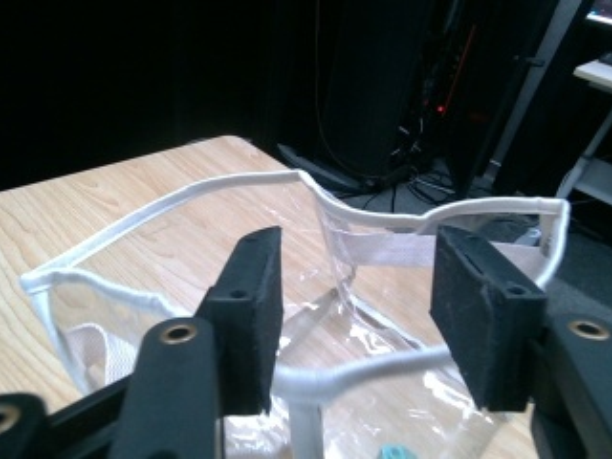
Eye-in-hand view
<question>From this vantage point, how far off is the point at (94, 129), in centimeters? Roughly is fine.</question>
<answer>134 centimeters</answer>
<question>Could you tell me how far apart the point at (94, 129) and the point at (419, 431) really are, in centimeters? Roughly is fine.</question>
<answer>135 centimeters</answer>
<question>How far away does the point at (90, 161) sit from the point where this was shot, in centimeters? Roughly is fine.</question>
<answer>139 centimeters</answer>
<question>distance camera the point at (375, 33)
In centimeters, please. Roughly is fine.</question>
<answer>142 centimeters</answer>
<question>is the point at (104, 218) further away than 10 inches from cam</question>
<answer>Yes</answer>
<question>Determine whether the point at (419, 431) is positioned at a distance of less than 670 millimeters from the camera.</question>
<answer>Yes</answer>
